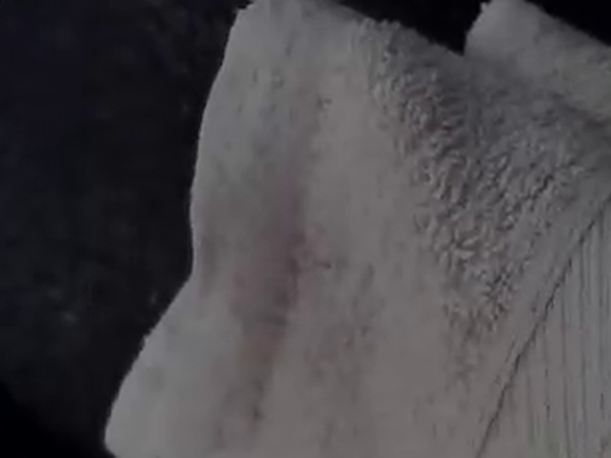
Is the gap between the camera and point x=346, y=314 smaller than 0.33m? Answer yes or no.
Yes

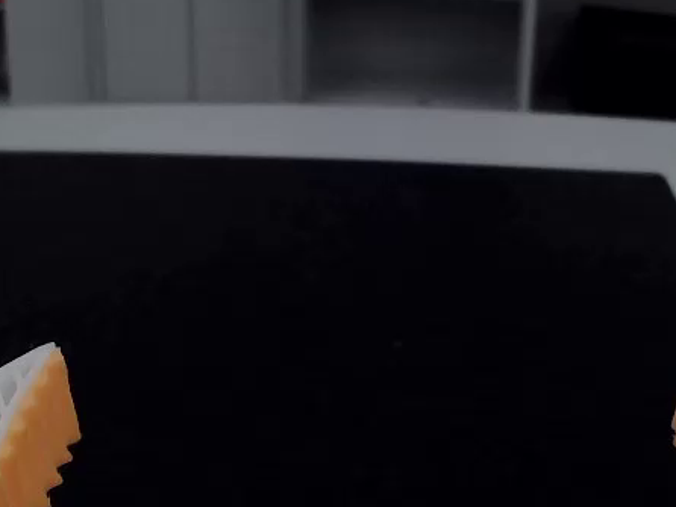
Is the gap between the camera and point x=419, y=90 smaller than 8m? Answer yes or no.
Yes

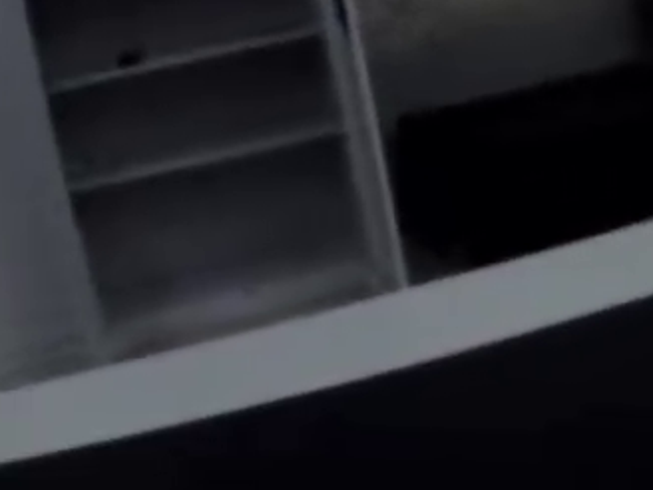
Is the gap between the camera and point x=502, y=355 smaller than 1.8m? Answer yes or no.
Yes

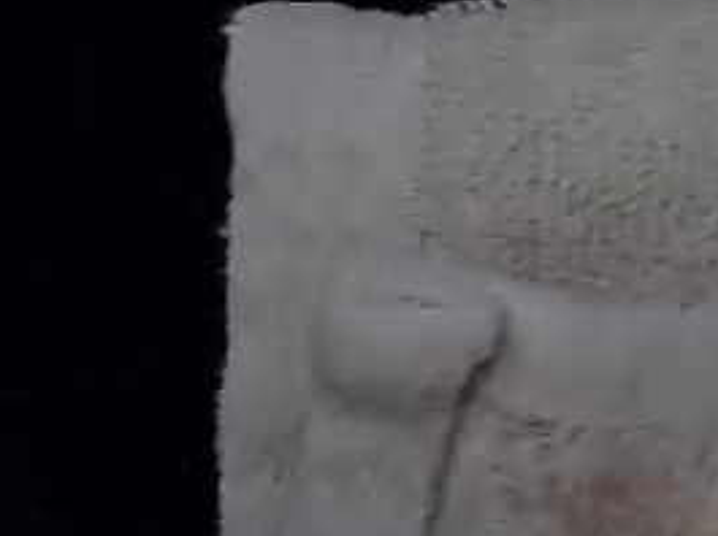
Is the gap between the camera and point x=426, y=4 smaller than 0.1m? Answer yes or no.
No

